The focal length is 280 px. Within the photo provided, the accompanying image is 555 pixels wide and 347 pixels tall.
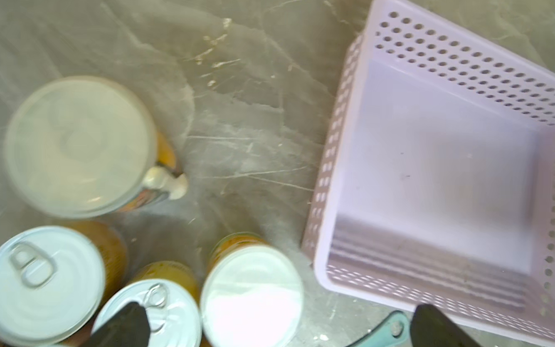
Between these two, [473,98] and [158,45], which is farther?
[473,98]

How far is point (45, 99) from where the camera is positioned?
13.1 cm

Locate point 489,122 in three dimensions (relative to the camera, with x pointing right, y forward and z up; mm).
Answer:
(283, 371, 64)

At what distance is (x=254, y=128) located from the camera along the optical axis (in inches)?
11.79

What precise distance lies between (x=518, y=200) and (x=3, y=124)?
584 millimetres

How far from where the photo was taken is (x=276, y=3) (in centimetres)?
31.6

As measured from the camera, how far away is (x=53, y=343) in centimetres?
19.4

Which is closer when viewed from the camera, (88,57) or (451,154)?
(88,57)

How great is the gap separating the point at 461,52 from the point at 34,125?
0.364 m

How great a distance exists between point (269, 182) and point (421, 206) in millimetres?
189

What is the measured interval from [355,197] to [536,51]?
14.31 inches

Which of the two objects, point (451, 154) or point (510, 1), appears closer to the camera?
point (451, 154)

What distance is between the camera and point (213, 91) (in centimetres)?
29.2

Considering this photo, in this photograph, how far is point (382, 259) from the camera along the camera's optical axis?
32.3cm

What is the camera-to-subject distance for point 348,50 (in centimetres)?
33.2

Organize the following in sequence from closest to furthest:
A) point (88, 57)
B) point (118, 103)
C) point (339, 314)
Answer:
1. point (118, 103)
2. point (88, 57)
3. point (339, 314)

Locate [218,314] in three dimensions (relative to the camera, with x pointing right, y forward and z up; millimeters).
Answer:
(-40, 194, -90)

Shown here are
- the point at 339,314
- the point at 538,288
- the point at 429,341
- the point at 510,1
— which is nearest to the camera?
the point at 429,341

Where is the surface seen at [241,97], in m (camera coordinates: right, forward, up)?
(-0.039, 0.299, 0.077)

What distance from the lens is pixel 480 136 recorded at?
1.202ft

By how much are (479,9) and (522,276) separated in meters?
0.343

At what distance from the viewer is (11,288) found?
19.1 cm
